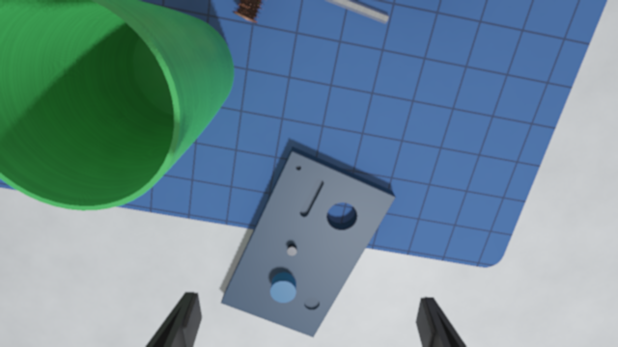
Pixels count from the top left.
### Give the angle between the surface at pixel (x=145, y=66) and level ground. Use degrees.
0 degrees

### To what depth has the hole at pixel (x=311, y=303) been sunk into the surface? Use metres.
0.003 m

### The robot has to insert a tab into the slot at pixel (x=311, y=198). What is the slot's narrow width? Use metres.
0.008 m

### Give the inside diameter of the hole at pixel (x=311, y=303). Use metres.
0.015 m

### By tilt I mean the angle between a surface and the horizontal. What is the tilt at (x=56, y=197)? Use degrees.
88 degrees

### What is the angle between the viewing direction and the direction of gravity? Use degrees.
20 degrees

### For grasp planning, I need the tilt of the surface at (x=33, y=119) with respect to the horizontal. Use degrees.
89 degrees

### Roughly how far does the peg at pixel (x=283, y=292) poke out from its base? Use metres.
0.014 m

